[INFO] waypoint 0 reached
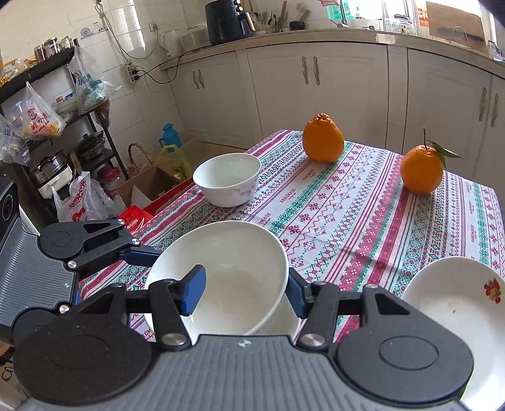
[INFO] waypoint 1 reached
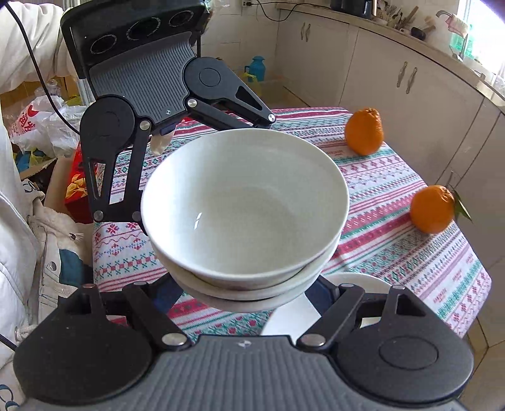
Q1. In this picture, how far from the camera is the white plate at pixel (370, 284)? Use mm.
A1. 212 mm

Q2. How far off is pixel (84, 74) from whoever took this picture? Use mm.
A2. 111 mm

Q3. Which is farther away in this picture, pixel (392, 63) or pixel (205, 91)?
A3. pixel (392, 63)

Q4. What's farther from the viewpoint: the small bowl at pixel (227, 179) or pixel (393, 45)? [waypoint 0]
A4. pixel (393, 45)

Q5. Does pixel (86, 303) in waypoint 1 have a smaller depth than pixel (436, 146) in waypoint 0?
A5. yes

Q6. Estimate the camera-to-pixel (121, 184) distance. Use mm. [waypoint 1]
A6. 325 mm

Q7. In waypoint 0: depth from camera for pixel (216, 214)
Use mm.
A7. 372 mm

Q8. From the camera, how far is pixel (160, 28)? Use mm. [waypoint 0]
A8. 1337 mm

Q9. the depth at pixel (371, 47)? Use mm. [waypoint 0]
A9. 664 mm

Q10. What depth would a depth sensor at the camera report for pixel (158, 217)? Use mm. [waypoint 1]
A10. 116 mm

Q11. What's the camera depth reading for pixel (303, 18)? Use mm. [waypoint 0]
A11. 1092 mm

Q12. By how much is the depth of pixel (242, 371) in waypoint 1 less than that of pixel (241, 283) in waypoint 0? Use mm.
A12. 130 mm

